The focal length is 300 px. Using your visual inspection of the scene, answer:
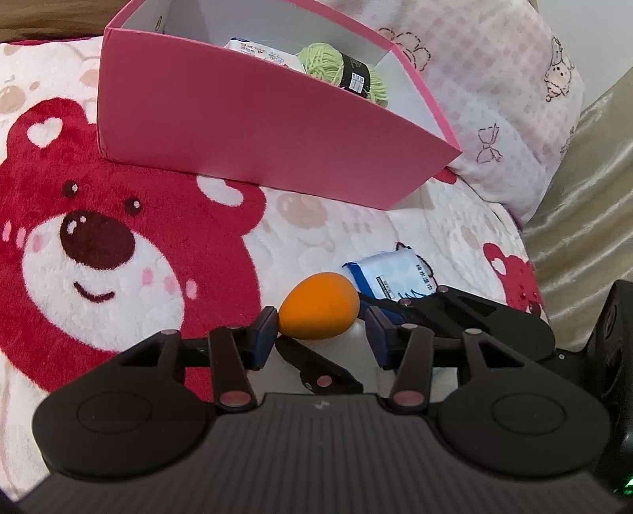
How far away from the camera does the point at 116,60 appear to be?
106mm

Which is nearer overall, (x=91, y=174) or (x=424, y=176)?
(x=91, y=174)

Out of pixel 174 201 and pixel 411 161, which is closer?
pixel 174 201

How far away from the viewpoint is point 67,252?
13.0 cm

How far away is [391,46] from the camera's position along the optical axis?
1.041 feet

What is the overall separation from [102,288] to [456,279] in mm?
342

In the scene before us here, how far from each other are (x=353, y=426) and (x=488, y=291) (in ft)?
1.20

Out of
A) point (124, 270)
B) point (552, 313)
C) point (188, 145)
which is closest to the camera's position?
point (124, 270)

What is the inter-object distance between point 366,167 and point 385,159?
1.8 cm

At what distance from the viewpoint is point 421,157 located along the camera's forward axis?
240 mm

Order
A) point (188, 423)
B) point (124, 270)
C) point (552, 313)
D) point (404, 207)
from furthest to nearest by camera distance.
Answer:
point (552, 313) → point (404, 207) → point (124, 270) → point (188, 423)

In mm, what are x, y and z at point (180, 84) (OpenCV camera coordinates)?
(-79, -91, 136)

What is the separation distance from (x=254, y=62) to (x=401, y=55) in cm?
26.0

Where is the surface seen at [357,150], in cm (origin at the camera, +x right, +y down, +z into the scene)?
(2.9, -7.4, 22.0)

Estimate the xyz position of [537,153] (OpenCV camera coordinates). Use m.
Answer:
(0.422, -0.178, 0.437)

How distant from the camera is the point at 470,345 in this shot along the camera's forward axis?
0.263 ft

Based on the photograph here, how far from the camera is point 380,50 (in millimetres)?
322

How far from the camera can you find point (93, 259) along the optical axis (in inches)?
5.52

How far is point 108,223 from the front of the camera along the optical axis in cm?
15.5

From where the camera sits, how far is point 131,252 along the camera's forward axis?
0.16 metres

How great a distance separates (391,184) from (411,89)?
0.13 metres

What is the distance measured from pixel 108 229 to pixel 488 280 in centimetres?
42.7
